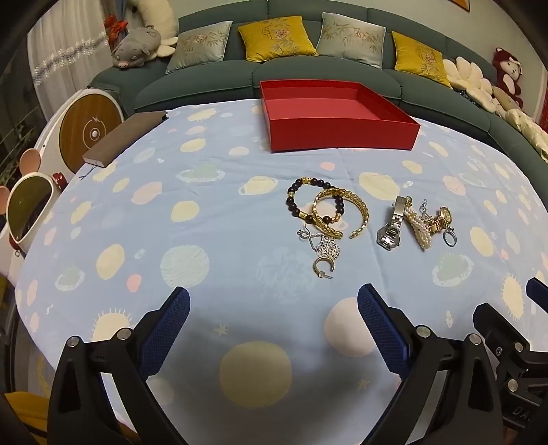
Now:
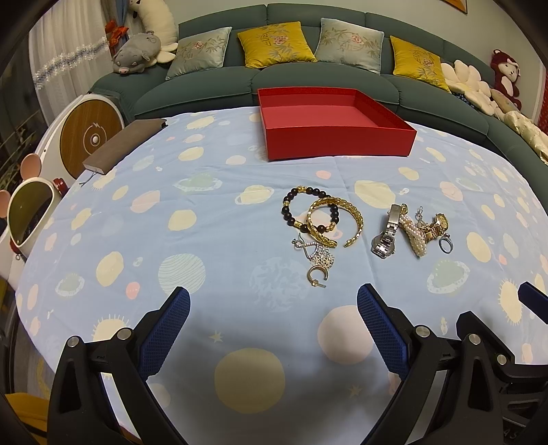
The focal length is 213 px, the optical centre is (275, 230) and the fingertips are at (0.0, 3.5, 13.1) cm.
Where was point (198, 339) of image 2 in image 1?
[203, 331]
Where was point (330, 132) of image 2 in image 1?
[335, 125]
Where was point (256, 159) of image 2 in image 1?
[260, 150]
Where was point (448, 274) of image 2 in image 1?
[452, 267]
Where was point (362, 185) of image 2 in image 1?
[367, 177]
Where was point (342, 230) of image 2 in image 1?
[348, 222]
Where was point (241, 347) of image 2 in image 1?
[247, 340]
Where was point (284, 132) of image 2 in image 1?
[288, 124]
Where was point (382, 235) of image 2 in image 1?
[387, 227]
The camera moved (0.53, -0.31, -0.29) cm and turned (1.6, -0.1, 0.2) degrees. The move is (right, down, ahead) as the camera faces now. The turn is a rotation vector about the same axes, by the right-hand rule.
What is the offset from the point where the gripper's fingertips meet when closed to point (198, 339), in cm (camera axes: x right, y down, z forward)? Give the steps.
In image 1: (203, 331)
Lens distortion: too large to triangulate
Depth by eye ≈ 14.4 cm
Right of the camera ≈ -6.0 cm
Down from the camera ≈ 8.6 cm
Offset = (right, down, depth) - fingertips = (-6.0, 8.6, 14.4) - (0.0, 3.5, 13.1) = (-6.0, 5.1, 1.3) cm
If I closed now, would that point be between the fingertips? no
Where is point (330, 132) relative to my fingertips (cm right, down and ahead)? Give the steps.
In image 1: (335, 125)
Lens distortion: too large to triangulate
Depth by eye ≈ 25.5 cm
Right of the camera ≈ 7.3 cm
Down from the camera ≈ -13.0 cm
Offset = (right, down, depth) - fingertips = (7.3, -13.0, 25.5) - (0.0, 3.5, 13.1) = (7.3, -16.5, 12.4) cm
If I closed now, would that point be between the fingertips? no
